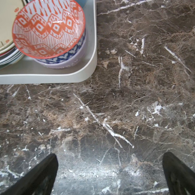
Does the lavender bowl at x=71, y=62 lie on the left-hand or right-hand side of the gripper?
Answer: left
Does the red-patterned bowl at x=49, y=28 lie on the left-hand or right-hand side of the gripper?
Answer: Left, no doubt.
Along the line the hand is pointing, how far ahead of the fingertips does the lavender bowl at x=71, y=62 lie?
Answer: That'd be 13.3 cm.
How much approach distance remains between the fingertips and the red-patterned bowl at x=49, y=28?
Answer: Approximately 18.3 cm.
